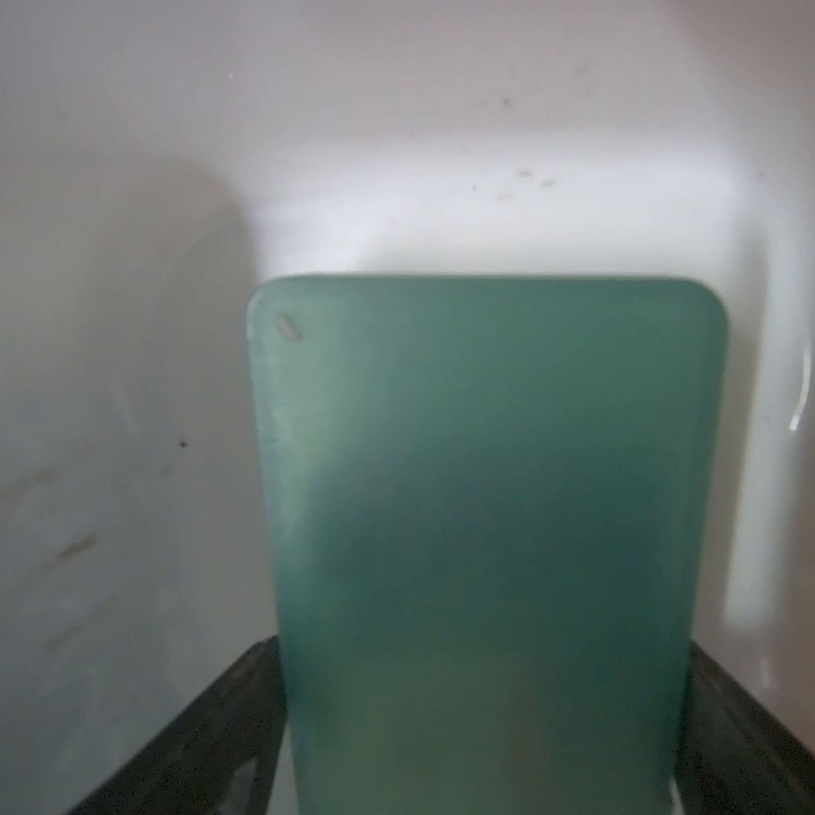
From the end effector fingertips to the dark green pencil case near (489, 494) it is 4.3 centimetres.
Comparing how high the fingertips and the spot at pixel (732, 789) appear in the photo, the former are higher.
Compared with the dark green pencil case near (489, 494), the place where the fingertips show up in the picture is lower.
